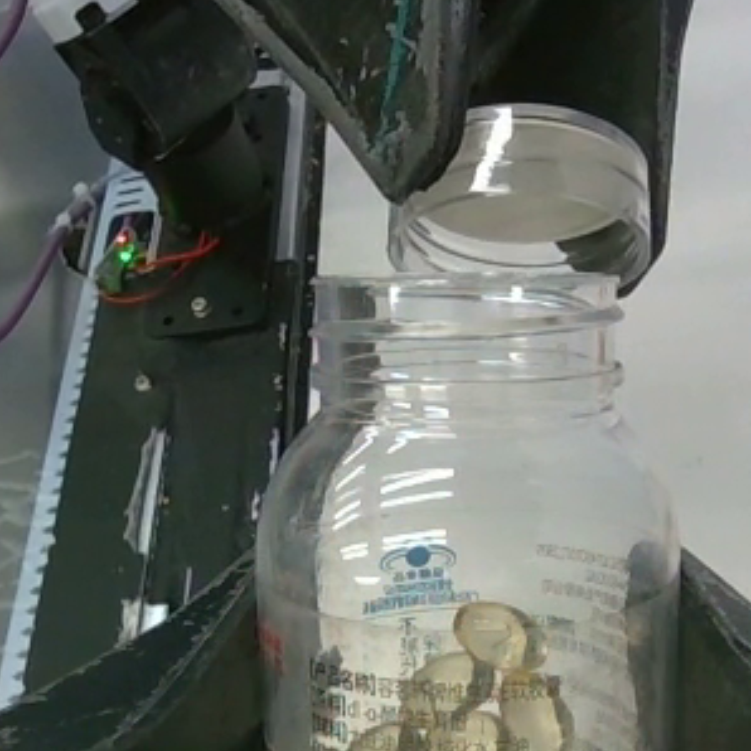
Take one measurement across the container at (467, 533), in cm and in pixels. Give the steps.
True size ≈ 4.6 cm
Edges: (268, 661), (671, 661)
Apparent size = 671 - 268 = 403 px
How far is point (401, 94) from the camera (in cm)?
13.6
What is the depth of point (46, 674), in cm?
44.7
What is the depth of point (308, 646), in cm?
10.3
